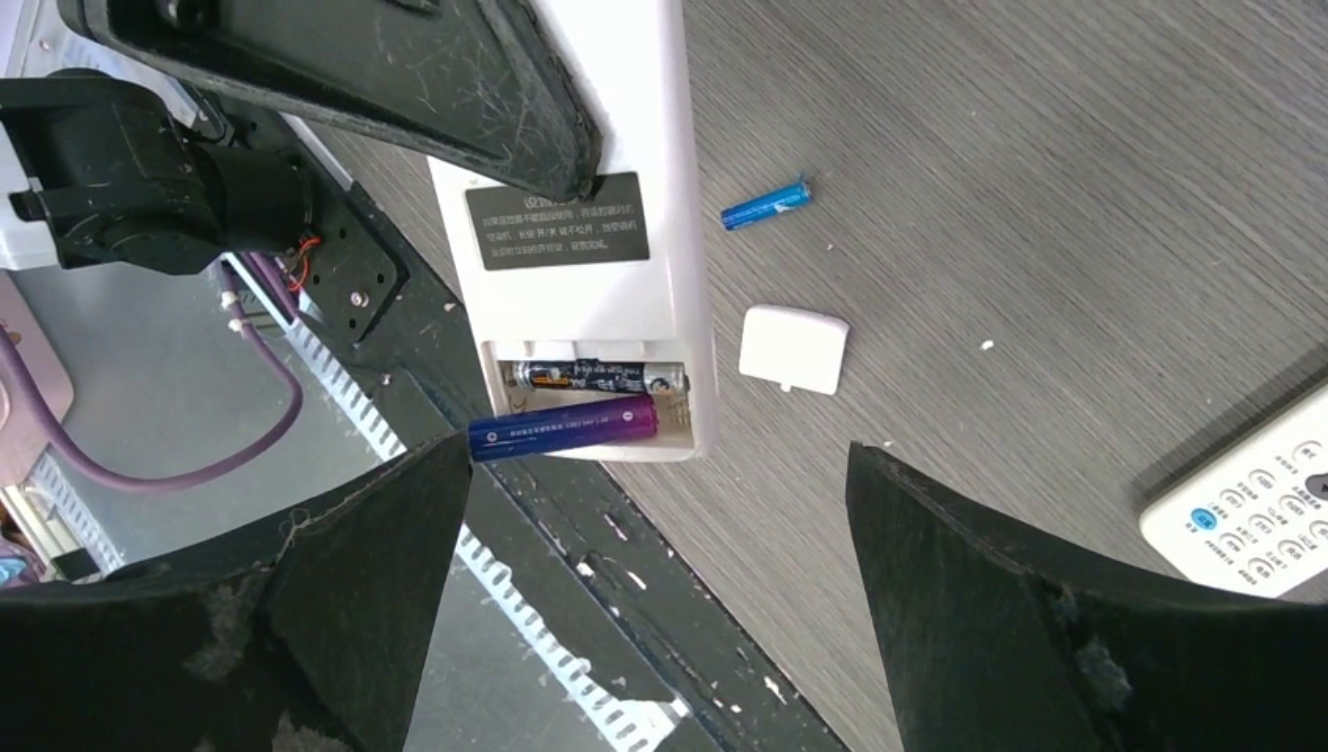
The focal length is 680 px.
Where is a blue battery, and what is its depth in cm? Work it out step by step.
Pixel: (790, 196)
Endpoints: (723, 224), (809, 190)
Size in the image = √((809 - 723)² + (224 - 190)²) = 92 px
Physical size ≈ 4.2 cm
Depth = focal length · physical size / size in the image = 680 · 4.2 / 92 = 31.0 cm
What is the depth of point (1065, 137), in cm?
26.5
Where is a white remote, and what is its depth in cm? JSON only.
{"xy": [1233, 525], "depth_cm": 24.7}
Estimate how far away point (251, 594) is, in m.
0.073
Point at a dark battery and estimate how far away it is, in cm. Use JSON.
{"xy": [583, 375], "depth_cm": 15.2}
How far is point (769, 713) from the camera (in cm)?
36.8
